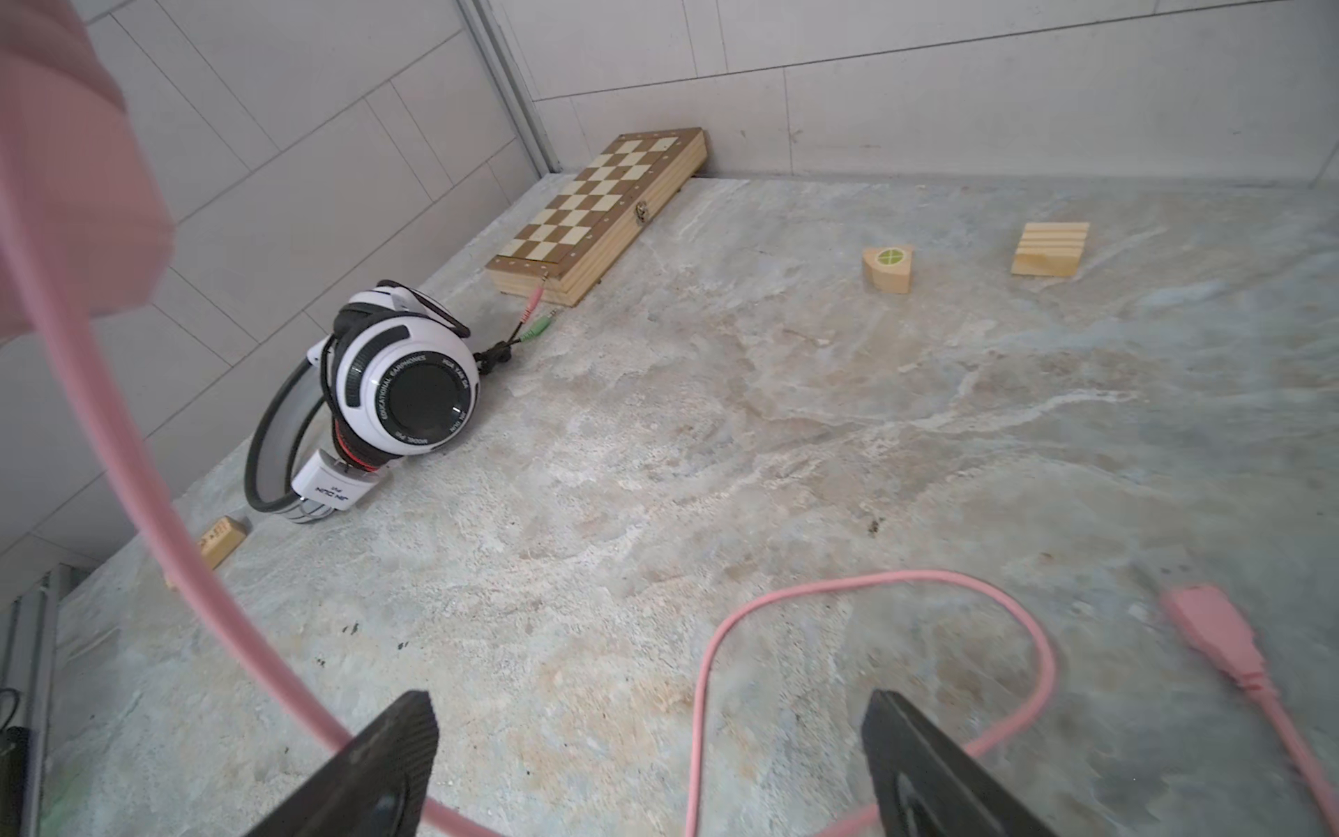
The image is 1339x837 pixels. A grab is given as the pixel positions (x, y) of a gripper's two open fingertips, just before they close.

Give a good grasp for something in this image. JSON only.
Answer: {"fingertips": [[865, 311], [913, 242]]}

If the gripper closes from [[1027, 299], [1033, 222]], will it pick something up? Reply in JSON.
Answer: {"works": true}

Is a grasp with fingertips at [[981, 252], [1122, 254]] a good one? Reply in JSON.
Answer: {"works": true}

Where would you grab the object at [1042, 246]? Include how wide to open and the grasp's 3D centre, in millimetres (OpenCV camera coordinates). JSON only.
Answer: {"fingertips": [[992, 256], [1103, 258]], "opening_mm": 51, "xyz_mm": [238, -108, 280]}

